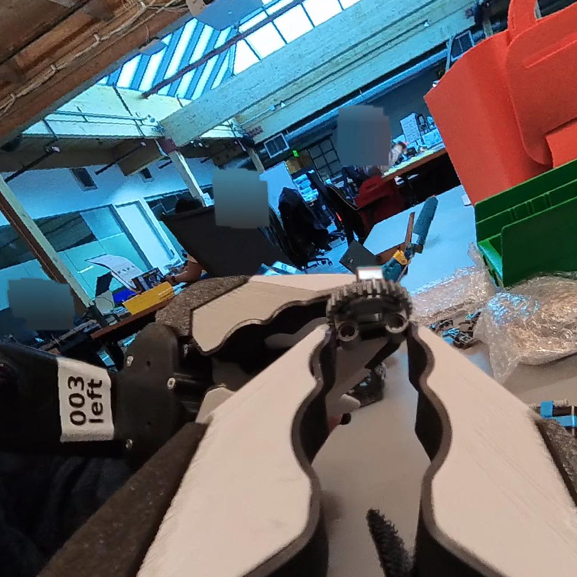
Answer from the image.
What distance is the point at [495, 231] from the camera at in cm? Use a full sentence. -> From the viewpoint of this photo, the point at [495, 231] is 61.3 centimeters away.
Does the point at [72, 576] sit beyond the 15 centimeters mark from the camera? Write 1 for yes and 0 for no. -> 0
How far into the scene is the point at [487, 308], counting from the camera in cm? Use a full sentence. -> The image puts the point at [487, 308] at a depth of 41.0 centimeters.
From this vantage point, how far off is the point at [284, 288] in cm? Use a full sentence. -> From where the picture was taken, the point at [284, 288] is about 18.7 centimeters away.
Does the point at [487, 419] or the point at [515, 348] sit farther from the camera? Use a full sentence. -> From the camera's viewpoint, the farther of the point at [487, 419] and the point at [515, 348] is the point at [515, 348].
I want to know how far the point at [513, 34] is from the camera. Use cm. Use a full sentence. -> Seen from the camera, the point at [513, 34] lies at a depth of 58.9 centimeters.
